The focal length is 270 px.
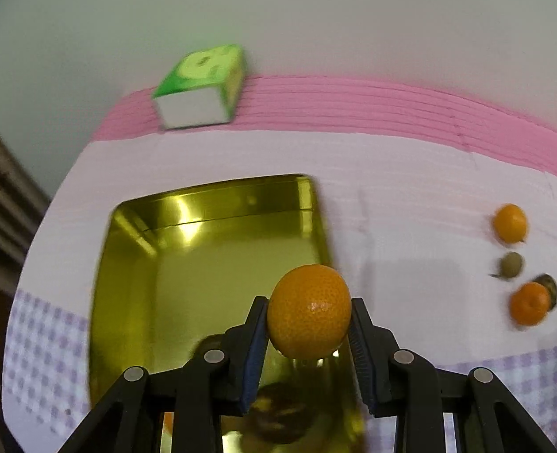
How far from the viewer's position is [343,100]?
0.333m

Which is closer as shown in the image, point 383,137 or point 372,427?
point 372,427

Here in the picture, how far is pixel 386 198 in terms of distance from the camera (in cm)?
24.3

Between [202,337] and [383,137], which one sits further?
[383,137]

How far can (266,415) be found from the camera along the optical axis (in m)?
0.141

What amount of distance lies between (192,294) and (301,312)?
139 mm

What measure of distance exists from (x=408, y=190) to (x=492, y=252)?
107 mm

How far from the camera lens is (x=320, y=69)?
36.5cm

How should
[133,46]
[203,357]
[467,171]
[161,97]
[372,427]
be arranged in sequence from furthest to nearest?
[133,46], [161,97], [467,171], [372,427], [203,357]

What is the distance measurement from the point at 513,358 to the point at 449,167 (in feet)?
0.704

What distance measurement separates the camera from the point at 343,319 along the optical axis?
0.322ft

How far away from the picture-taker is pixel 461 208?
0.229m

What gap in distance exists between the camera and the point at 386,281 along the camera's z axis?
200 millimetres

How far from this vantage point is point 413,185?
0.815 feet

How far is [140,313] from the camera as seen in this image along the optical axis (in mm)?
202

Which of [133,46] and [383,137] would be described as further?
[133,46]

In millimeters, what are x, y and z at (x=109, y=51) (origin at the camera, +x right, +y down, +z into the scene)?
(-313, -312, 340)

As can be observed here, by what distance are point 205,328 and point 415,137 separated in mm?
303

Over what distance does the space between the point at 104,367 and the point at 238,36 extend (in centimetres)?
42.9

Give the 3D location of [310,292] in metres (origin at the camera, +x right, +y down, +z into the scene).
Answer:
(0.012, 0.025, 0.099)

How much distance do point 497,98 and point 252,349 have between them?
1.683 ft

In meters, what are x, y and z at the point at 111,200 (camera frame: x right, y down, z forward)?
(-0.198, -0.032, 0.276)

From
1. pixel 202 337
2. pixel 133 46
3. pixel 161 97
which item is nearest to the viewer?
pixel 202 337
